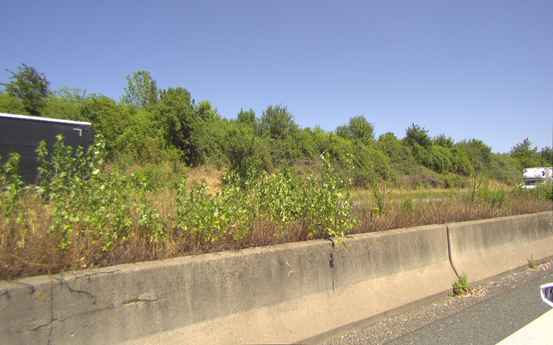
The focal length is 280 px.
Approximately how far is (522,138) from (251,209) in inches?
3691

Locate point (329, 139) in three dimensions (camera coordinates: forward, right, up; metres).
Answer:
(36.83, 6.65, 4.33)

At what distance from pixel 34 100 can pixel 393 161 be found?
39393 millimetres

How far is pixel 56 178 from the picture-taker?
2.35m

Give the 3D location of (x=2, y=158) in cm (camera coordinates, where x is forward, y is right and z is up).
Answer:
(188, -183, 10)

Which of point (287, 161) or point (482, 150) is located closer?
point (287, 161)

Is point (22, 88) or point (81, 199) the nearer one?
point (81, 199)

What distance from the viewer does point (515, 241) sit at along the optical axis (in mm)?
4966

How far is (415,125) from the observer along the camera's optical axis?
48.2 meters

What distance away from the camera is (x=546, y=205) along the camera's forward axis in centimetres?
662

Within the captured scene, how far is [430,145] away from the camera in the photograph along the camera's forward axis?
158 ft

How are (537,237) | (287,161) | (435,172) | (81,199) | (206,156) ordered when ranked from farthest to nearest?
(435,172), (287,161), (206,156), (537,237), (81,199)

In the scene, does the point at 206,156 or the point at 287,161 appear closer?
the point at 206,156

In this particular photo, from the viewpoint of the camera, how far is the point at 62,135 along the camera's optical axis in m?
11.2

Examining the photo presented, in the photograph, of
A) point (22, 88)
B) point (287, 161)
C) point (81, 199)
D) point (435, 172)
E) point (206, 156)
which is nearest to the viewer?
point (81, 199)

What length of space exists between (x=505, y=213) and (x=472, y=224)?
1.87m

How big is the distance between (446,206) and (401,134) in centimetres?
4731

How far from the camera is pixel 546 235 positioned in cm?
579

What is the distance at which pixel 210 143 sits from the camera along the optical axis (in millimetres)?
28639

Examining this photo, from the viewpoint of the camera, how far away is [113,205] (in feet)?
8.08

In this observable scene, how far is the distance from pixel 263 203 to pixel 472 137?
224 ft

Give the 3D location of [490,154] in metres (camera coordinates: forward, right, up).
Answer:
(57.06, 42.54, 3.91)

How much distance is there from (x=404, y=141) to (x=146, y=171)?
40.2m
